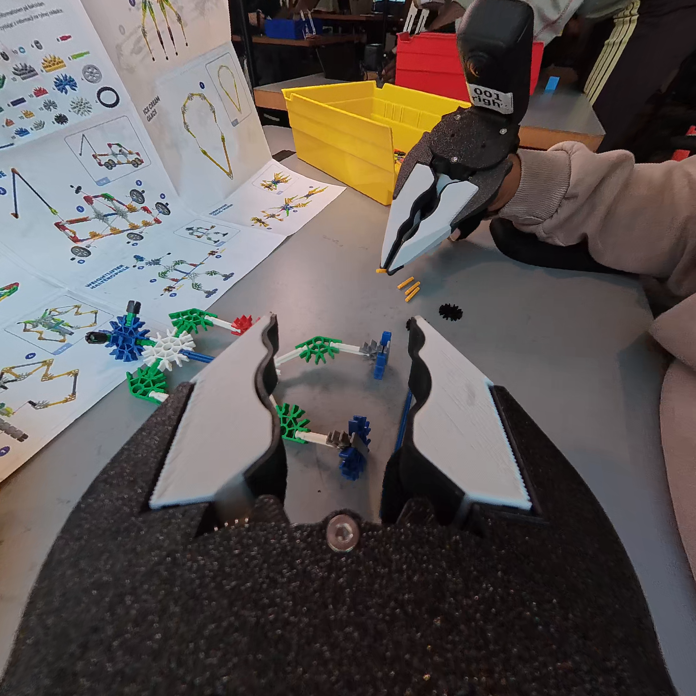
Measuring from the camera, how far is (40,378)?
0.750ft

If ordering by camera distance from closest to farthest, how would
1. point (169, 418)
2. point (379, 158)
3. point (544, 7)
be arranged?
point (169, 418) < point (379, 158) < point (544, 7)

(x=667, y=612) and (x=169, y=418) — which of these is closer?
(x=169, y=418)

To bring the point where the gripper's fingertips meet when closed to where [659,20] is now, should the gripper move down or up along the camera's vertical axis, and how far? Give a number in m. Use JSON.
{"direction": "up", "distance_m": 0.767}

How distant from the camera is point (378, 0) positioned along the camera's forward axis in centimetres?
414.8

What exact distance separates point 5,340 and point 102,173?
8.02 inches

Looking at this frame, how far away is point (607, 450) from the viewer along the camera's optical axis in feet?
0.670

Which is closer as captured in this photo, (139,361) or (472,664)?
(472,664)

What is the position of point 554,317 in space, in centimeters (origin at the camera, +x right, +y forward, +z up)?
(20.7, 29.3, 3.0)

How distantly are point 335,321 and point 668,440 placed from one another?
26.8 centimetres

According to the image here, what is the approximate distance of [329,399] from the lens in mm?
226

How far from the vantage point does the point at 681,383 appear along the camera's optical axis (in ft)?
0.766

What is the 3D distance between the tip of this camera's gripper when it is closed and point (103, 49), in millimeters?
365

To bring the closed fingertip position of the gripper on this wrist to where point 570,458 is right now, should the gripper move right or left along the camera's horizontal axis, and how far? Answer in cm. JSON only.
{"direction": "right", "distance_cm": 15.2}

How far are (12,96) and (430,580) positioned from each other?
43.3 cm

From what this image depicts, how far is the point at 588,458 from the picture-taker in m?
0.200

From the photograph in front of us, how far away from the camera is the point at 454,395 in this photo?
8.8cm

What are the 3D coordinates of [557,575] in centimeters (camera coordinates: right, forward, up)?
(3.6, 5.0, -3.9)

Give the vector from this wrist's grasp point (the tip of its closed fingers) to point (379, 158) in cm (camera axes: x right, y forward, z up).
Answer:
(4.4, 25.3, 24.9)

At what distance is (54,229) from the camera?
31.6cm

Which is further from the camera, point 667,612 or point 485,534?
point 667,612

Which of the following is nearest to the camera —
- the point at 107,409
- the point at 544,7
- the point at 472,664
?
the point at 472,664

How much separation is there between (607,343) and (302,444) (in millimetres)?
290

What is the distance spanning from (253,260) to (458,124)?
0.809ft

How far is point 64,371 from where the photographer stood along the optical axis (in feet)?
0.768

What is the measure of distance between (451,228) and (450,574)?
0.870ft

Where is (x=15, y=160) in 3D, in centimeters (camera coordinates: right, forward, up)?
(-30.8, 27.0, 17.3)
